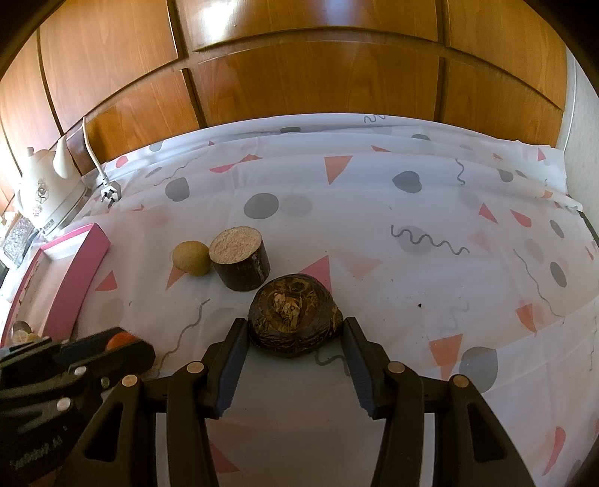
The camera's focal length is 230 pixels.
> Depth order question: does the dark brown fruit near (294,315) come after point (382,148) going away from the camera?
No
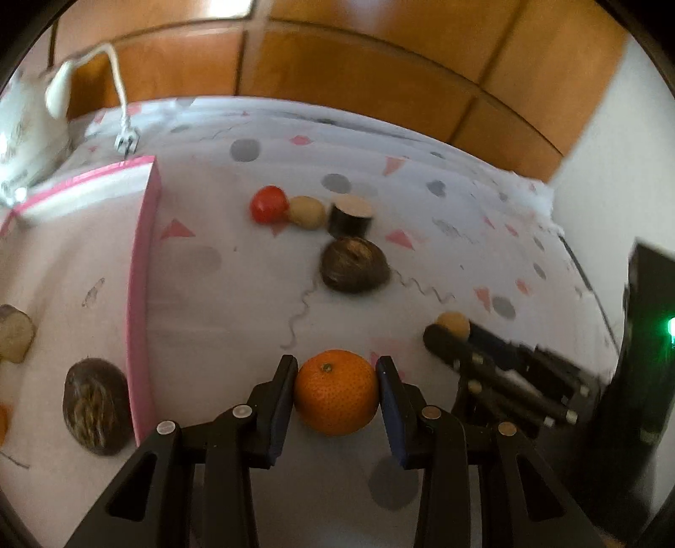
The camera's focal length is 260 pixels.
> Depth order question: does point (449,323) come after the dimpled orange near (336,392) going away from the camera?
Yes
